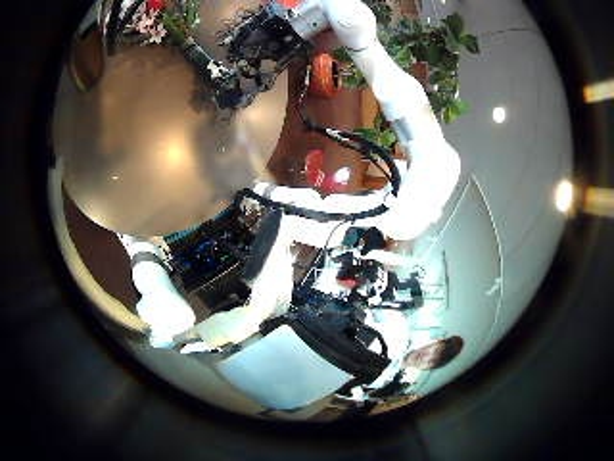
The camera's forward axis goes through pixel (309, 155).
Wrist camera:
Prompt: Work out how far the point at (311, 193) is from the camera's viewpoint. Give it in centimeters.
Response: approx. 43.8 centimeters

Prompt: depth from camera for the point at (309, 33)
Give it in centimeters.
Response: approx. 21.9 centimeters

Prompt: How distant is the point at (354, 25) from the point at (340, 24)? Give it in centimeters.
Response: approx. 2.2 centimeters

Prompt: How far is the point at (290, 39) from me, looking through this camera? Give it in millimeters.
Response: approx. 232 millimeters

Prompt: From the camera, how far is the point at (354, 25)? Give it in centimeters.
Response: approx. 16.3 centimeters

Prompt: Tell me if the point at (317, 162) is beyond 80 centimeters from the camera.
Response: yes

